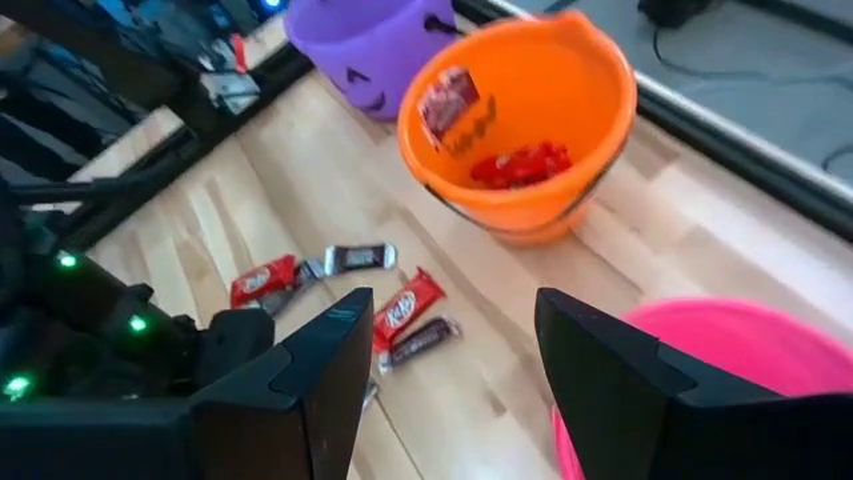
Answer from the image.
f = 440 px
[request] Ignoring left-right and up-down, how far ahead of the fingers along the tool axis is the orange bucket at (547, 66)? Roughly is fine.
[reply] 285 mm
[request] Give the straight-line distance between the pink bucket at (739, 335) and the tool tip. Roughly is fine.
[reply] 204 mm
[request] Give the two-axis move, ignoring depth, that centers the gripper on the orange bucket at (547, 66). Roughly is fine.
[reply] right 89 mm, then up 63 mm
